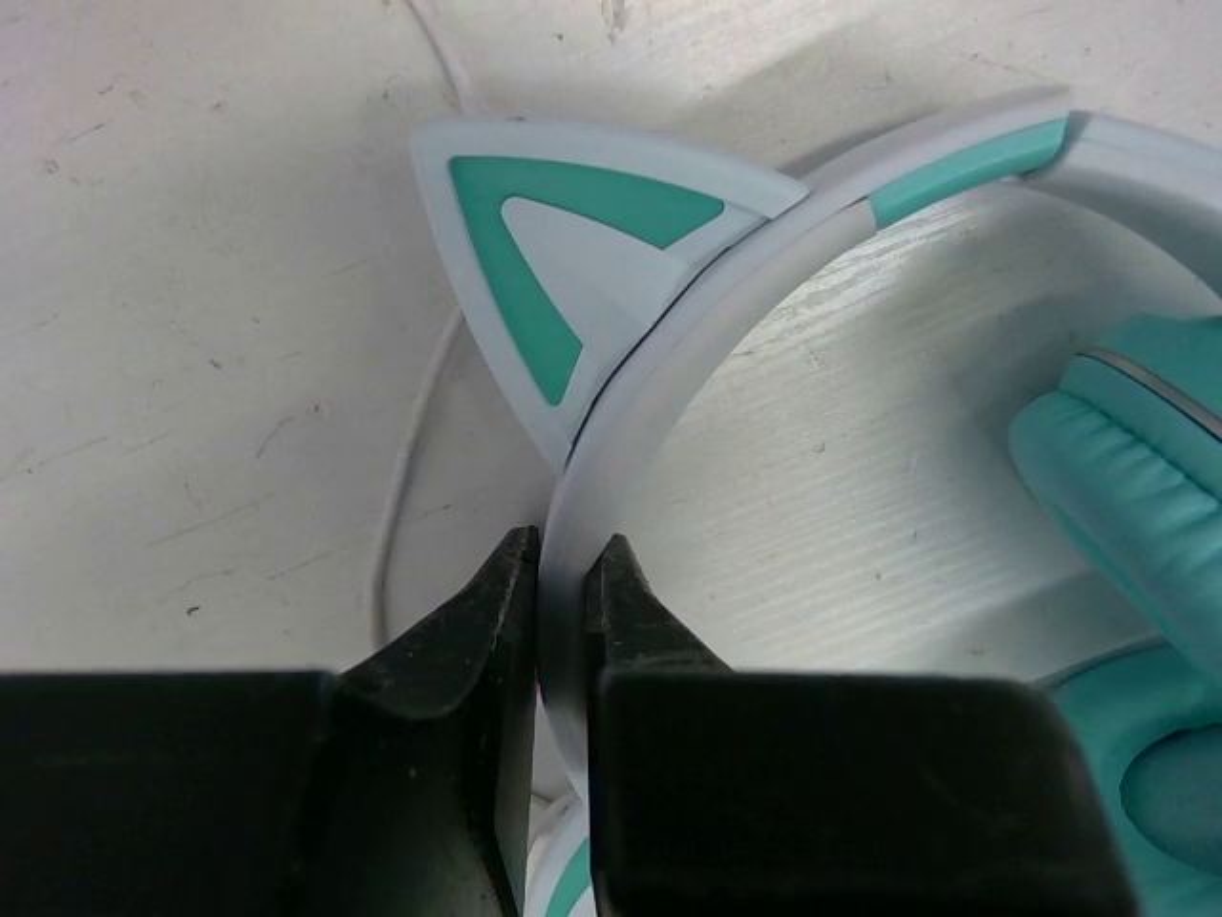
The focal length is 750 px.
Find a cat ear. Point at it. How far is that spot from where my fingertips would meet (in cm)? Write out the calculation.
Where the fingertips would meet: at (569, 550), depth: about 14.9 cm
Cat ear: at (569, 228), depth: about 10.3 cm
Ahead = object depth - fingertip depth = 10.3 - 14.9 = -4.6 cm
Right of the fingertips: about 0.2 cm
Down from the fingertips: about -5.0 cm
Straight-line distance = sqrt(ahead^2 + right^2 + down^2) = sqrt((-4.6)^2 + 0.2^2 + (-5.0)^2) = 6.8 cm
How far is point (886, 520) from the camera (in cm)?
15.3
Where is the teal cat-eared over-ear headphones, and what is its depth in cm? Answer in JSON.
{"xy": [613, 258], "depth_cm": 10.4}
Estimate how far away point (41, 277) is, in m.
0.124
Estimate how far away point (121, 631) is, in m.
0.156
